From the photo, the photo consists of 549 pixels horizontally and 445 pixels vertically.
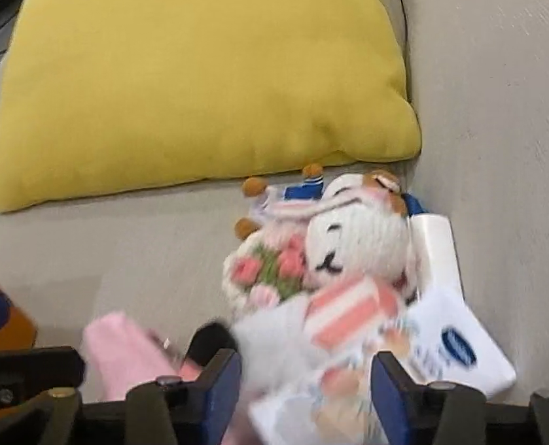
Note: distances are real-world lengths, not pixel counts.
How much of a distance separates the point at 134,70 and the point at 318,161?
0.185m

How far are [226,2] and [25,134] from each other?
235mm

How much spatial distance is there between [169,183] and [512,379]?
331 millimetres

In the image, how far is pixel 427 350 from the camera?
0.683 ft

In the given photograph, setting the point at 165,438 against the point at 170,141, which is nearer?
the point at 165,438

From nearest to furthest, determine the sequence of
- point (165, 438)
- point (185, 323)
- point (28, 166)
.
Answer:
point (165, 438) < point (185, 323) < point (28, 166)

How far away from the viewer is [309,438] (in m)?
0.183

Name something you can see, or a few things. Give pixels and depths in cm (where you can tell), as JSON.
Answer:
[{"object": "big yellow cushion", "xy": [211, 48], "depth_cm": 41.3}, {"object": "pink pouch", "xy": [125, 350]}, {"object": "blue logo", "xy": [459, 347], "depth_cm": 20.9}, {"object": "knitted white bunny", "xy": [358, 240]}]

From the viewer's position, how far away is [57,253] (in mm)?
420

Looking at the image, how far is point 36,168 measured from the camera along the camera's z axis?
457 mm

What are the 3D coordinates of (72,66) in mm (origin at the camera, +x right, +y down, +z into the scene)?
(-197, -154, 444)

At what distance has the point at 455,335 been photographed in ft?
0.698

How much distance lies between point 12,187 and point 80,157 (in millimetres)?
99

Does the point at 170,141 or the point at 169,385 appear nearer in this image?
the point at 169,385

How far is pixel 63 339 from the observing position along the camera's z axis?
0.349 metres

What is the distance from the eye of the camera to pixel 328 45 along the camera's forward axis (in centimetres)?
39.8

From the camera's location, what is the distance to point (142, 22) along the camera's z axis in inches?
17.05

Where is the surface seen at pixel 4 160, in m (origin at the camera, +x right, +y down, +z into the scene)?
(-0.282, -0.068, 0.466)
